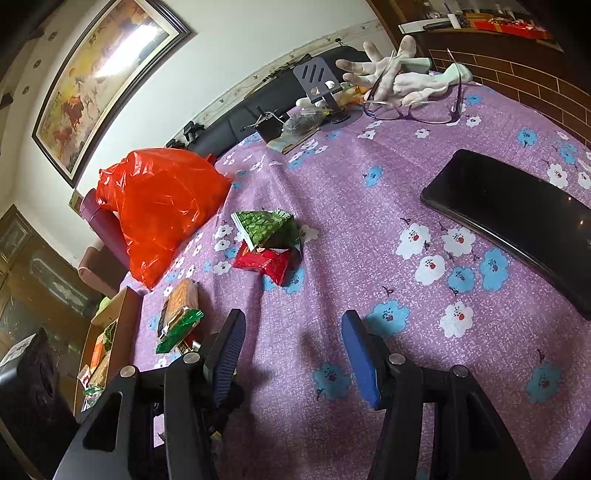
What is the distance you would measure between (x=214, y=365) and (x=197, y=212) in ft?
1.03

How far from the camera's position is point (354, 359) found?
89 mm

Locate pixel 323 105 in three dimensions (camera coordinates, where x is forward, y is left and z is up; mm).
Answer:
(331, -54, 260)

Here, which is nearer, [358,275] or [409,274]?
[409,274]

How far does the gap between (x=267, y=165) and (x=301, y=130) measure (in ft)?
0.31

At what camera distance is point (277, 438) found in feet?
0.34

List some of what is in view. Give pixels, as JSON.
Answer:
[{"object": "black phone", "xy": [517, 218]}, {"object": "cardboard box", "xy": [108, 318]}]

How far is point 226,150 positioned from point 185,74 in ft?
2.38

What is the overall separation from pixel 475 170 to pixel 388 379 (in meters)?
0.16

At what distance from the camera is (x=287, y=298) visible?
0.554 feet

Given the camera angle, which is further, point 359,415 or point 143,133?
point 143,133

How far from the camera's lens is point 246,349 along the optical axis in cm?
15.8

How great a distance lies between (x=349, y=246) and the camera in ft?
0.54

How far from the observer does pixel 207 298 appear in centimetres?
22.6

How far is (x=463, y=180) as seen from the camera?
127 millimetres

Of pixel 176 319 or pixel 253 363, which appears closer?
pixel 253 363

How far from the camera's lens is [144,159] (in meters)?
0.32

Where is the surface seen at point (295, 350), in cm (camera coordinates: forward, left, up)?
(13.7, -0.2, -6.2)
